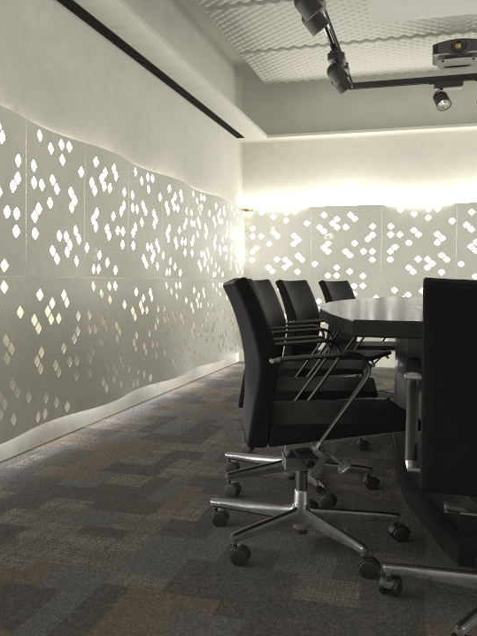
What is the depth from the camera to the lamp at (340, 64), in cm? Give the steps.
Edges: (333, 45), (341, 91)
Physical span across the line of sight: about 26.9 cm
Apparent span = sqrt((341 - 333)^2 + (91 - 45)^2) = 47 px
Focal length: about 780 px
Distance = focal length * physical span / apparent span = 780 * 26.9 / 47 = 446.4 cm
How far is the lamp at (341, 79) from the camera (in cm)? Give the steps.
Edges: (330, 63), (348, 89)
Physical span across the line of sight: about 19.0 cm
Apparent span = sqrt((348 - 330)^2 + (89 - 63)^2) = 32 px
Distance = focal length * physical span / apparent span = 780 * 19.0 / 32 = 463.1 cm
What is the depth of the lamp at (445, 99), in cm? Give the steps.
Edges: (445, 79), (445, 110)
Physical span across the line of sight: about 20.3 cm
Apparent span = 110 - 79 = 31 px
Distance = focal length * physical span / apparent span = 780 * 20.3 / 31 = 510.8 cm
